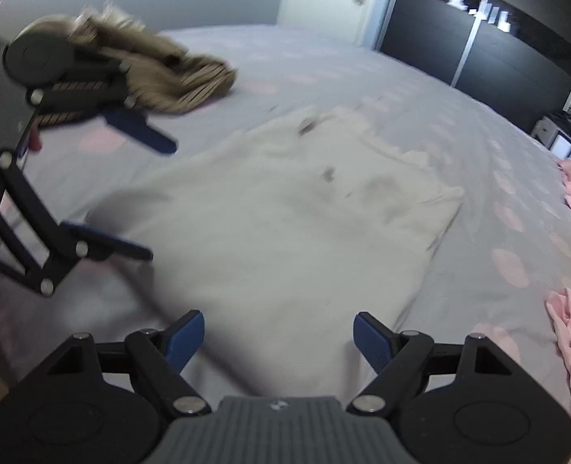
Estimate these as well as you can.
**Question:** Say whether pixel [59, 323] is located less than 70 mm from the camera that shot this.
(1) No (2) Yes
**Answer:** 1

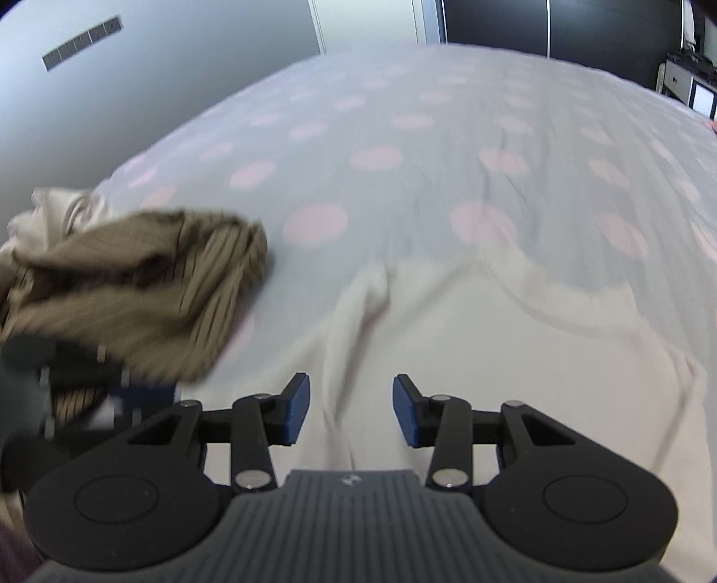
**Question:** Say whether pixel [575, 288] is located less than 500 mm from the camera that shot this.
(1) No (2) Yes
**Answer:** 2

